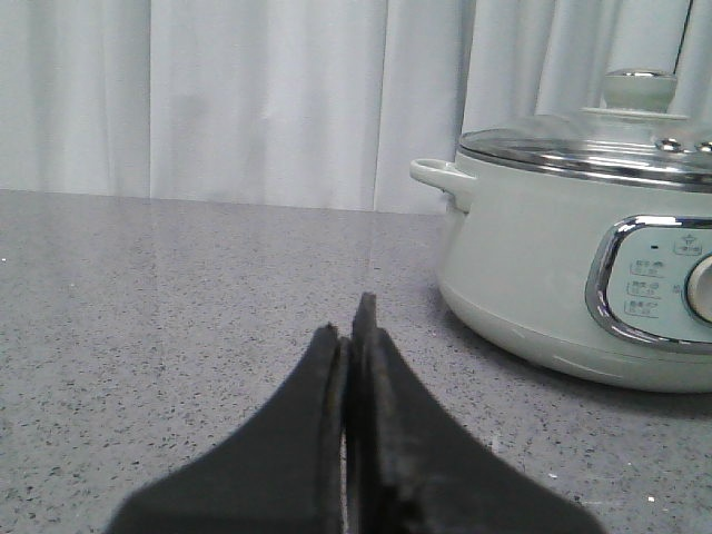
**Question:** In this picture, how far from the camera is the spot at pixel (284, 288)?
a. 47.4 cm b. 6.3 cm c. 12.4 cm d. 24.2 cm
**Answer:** a.

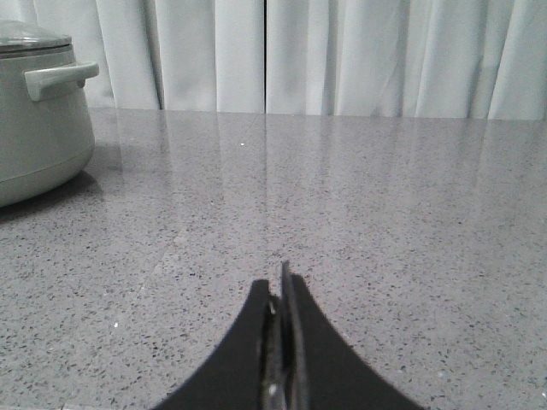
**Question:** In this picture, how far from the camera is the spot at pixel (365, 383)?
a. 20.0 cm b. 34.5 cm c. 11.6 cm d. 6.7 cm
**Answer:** d.

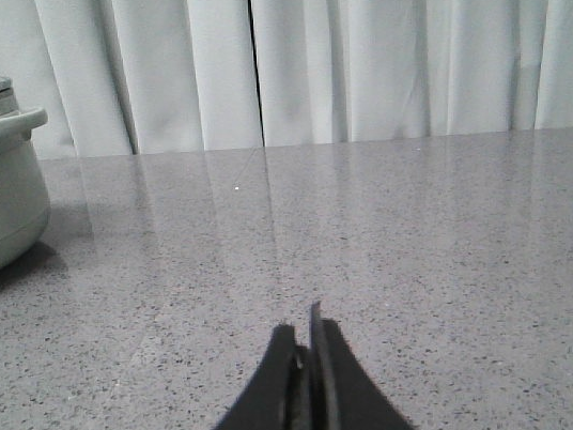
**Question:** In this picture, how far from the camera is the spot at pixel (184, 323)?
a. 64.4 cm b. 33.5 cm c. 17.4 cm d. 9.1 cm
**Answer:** b.

